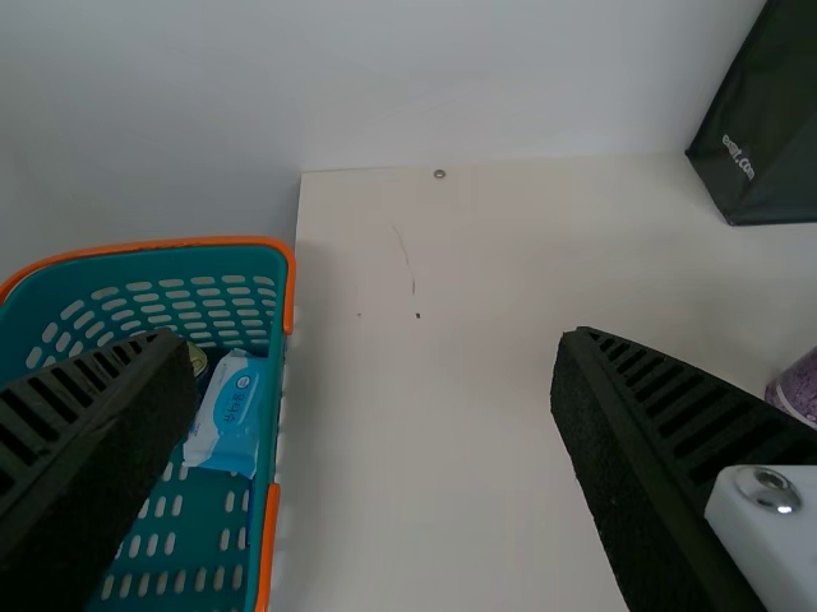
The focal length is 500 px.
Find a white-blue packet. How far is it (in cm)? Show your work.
Position in the image: (222, 439)
Opposite edges: (217, 470), (239, 350)
Apparent span = sqrt((239 - 217)**2 + (470 - 350)**2) = 122 px
Actual span ~ 13.6 cm
Depth = focal length * actual span / apparent span = 500 * 13.6 / 122 = 55.7 cm
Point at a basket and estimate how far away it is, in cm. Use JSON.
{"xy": [197, 548], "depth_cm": 49.3}
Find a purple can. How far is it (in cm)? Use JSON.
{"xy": [793, 392], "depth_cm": 39.6}
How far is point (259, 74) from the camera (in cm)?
50.7
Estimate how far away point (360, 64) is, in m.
0.506
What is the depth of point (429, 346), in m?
0.469
